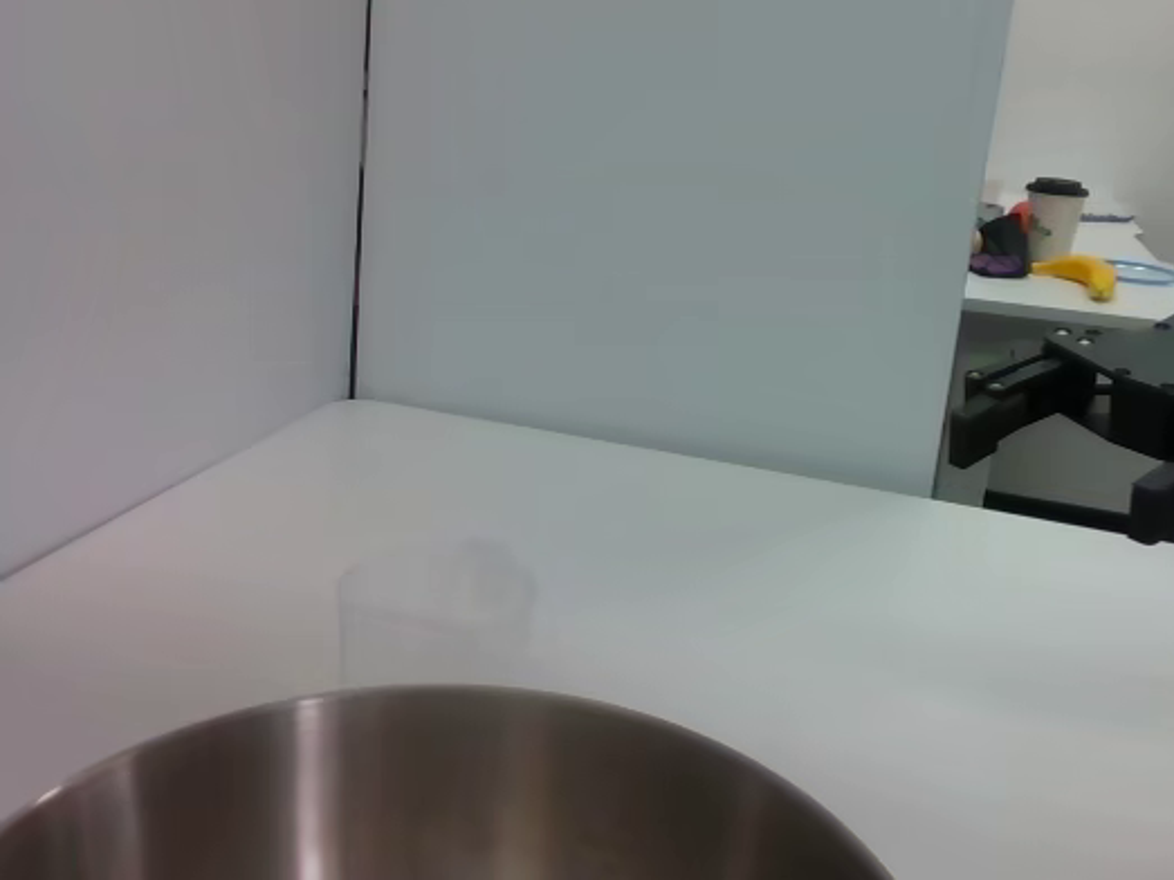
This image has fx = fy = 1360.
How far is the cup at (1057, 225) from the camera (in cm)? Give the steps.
True span ≈ 11.0 cm
Edges: (1057, 178), (1057, 257)
Span in the image = 257 − 178 = 79 px
Depth = focal length × true span / span in the image = 1360 × 11.0 / 79 = 189.4 cm
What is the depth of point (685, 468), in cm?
86.9
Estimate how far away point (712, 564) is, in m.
0.728
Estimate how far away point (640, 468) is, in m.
0.860
